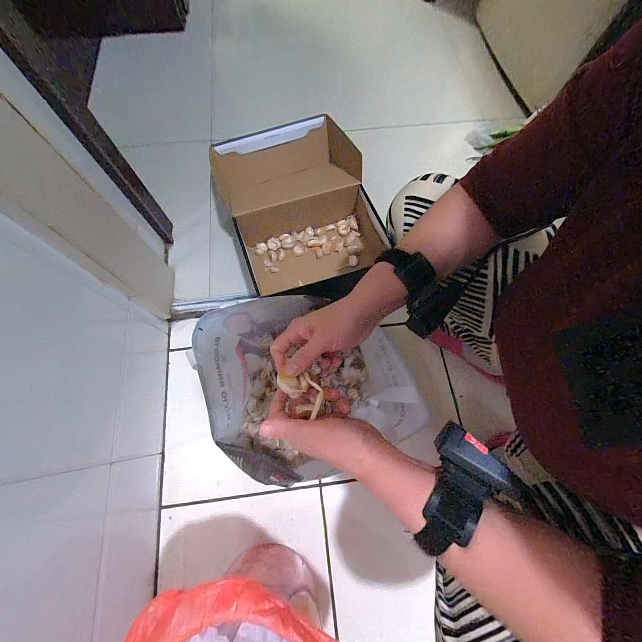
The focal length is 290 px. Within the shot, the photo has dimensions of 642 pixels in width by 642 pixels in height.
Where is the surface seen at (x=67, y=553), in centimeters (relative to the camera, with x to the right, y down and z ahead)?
(-44.1, 40.5, 49.9)

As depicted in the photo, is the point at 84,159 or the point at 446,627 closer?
the point at 446,627

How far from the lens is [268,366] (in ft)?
1.86

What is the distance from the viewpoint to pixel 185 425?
0.59 m

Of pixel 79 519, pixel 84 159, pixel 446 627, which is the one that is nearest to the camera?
pixel 446 627

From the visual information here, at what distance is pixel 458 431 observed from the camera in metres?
0.26

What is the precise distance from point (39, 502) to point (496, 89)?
1843mm

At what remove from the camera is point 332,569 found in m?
0.50

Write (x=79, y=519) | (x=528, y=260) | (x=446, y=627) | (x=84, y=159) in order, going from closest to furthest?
(x=446, y=627), (x=528, y=260), (x=84, y=159), (x=79, y=519)

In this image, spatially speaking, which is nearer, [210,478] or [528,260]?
[528,260]

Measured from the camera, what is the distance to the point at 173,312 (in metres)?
0.61

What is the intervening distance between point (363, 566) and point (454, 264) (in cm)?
53.7

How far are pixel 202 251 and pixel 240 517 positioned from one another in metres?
0.58

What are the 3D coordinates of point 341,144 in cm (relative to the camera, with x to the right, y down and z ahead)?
(4.5, -39.0, 63.2)

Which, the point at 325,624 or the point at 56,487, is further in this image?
the point at 56,487

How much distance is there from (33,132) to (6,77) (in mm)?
74

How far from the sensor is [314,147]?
0.71m

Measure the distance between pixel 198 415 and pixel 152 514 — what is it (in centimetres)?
18.6

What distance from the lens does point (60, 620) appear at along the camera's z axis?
1.491 feet

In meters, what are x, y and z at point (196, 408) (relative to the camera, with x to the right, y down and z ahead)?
(-0.261, 0.184, 0.601)

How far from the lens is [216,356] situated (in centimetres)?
46.7

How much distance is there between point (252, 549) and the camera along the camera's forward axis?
502 mm

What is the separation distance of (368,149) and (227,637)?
41.51 inches
